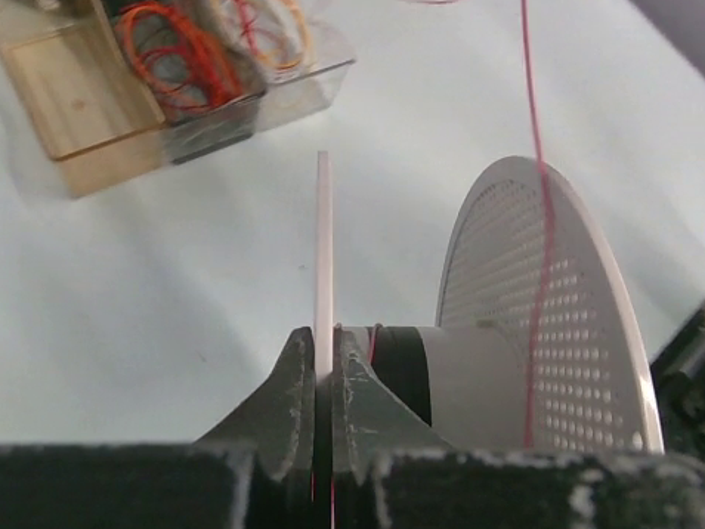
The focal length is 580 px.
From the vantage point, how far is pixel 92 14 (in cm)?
44.4

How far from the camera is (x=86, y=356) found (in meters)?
0.393

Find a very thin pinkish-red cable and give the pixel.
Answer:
(531, 90)

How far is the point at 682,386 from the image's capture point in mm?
506

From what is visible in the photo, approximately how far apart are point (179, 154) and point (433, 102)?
0.246m

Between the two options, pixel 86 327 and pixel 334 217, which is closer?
pixel 86 327

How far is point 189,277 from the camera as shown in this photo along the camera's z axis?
43.2 centimetres

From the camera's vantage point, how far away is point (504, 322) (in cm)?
19.0

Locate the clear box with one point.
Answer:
[49, 77]

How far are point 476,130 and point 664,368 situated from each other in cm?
27.5

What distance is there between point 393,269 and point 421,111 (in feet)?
0.538

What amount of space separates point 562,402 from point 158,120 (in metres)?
0.341

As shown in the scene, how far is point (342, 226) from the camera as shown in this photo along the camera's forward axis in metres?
0.480

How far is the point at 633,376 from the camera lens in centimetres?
11.8

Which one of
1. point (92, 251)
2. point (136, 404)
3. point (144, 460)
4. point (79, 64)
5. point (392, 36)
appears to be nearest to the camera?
point (144, 460)

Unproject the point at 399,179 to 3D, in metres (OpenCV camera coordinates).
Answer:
(0.041, -0.075, 0.511)

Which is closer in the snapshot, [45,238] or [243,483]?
[243,483]

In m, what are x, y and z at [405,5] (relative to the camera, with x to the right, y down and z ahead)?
(0.053, -0.262, 0.586)

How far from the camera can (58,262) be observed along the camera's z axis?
0.410 metres
